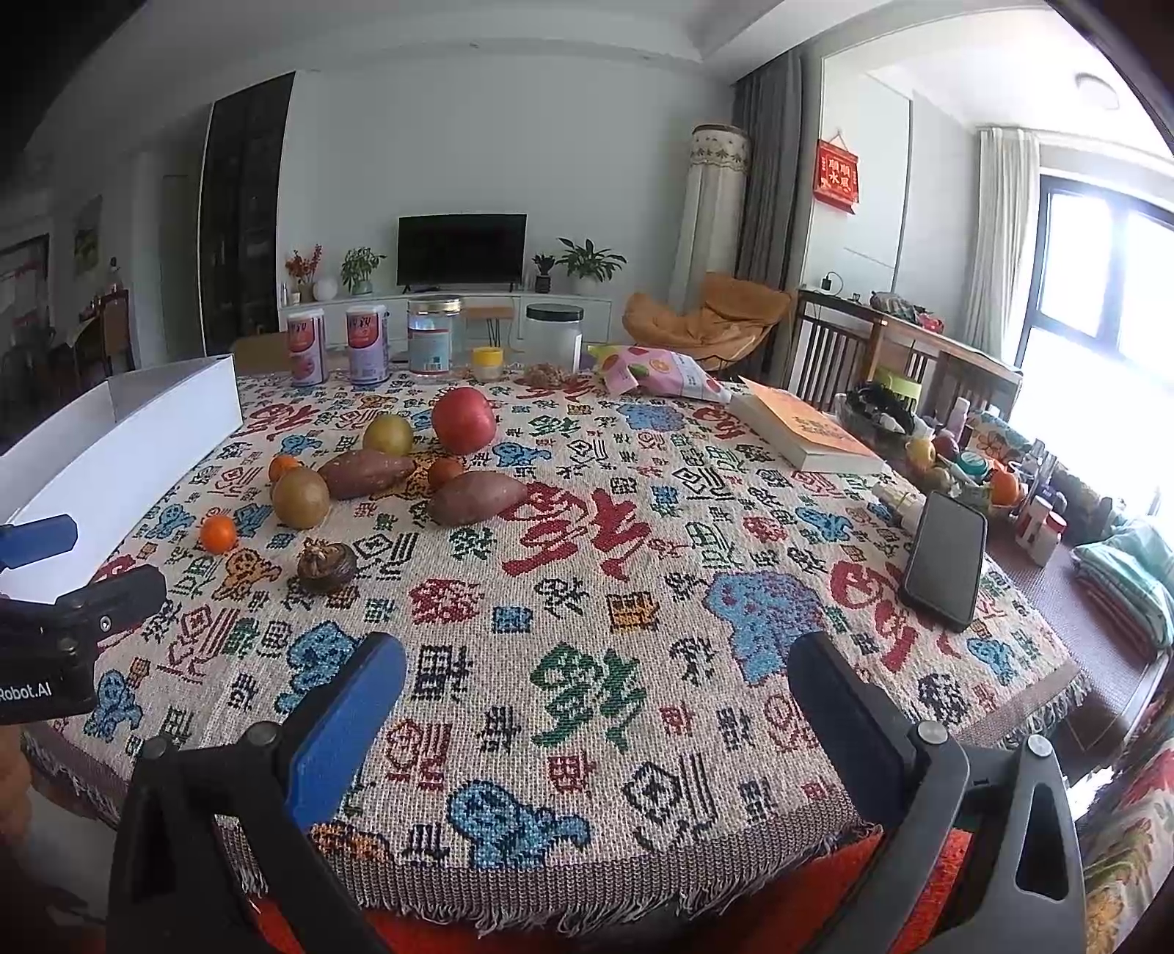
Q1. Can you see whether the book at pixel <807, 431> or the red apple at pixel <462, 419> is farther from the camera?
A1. The book.

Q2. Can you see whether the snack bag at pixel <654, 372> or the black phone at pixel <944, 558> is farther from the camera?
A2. The snack bag.

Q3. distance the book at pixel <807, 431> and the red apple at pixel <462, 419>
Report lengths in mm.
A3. Just about 399 millimetres.

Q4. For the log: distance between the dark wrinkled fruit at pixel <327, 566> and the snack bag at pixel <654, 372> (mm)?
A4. Around 511 millimetres.

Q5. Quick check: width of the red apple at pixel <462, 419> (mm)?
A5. Roughly 60 millimetres.

